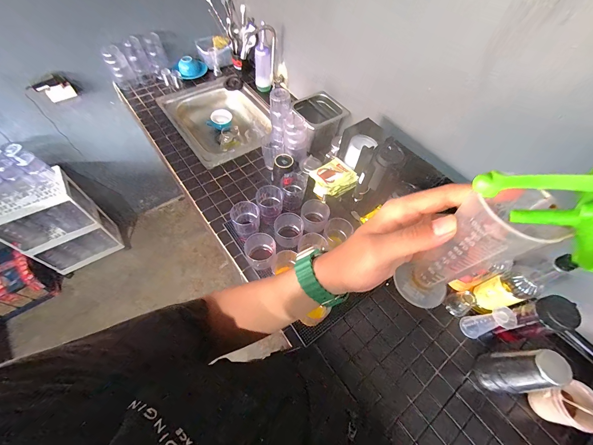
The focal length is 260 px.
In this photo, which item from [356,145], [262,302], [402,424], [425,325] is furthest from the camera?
[356,145]

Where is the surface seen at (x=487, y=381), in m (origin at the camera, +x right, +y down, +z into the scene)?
(0.458, 0.380, 0.623)

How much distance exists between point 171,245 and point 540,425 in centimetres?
187.4

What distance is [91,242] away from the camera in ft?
5.248

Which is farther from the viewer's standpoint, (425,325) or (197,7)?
(197,7)

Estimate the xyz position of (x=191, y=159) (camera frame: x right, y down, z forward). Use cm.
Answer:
(-40.8, -24.3, 101.0)

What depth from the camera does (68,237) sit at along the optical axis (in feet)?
4.786

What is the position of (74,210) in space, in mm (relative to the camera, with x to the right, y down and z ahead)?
(-1188, -63, 1391)

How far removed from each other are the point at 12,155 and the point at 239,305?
1.479 meters

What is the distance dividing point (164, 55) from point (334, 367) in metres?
1.473

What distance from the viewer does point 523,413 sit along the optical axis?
2.021 ft

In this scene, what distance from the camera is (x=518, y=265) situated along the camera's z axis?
620 mm

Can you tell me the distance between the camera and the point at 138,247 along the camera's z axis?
1.767 meters

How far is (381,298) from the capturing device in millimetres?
738

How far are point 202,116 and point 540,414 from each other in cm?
156.5

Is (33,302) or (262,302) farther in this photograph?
(33,302)

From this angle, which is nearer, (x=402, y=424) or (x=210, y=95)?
(x=402, y=424)

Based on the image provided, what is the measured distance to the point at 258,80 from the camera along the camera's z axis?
1237 mm

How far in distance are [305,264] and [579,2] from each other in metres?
0.619

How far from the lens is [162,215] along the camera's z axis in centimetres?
191.8

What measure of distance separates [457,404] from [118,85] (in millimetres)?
1766

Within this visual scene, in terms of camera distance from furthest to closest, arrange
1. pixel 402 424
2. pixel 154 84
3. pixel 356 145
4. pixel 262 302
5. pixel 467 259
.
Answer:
pixel 154 84 > pixel 356 145 > pixel 402 424 > pixel 262 302 > pixel 467 259

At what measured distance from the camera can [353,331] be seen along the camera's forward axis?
689mm
